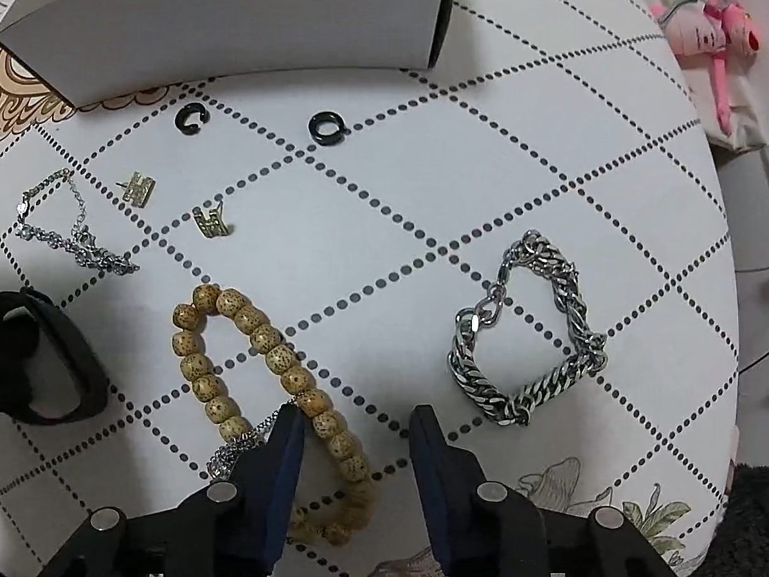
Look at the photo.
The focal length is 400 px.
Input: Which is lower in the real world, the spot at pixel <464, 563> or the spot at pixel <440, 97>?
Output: The spot at pixel <440, 97>
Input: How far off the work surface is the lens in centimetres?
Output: 13.2 cm
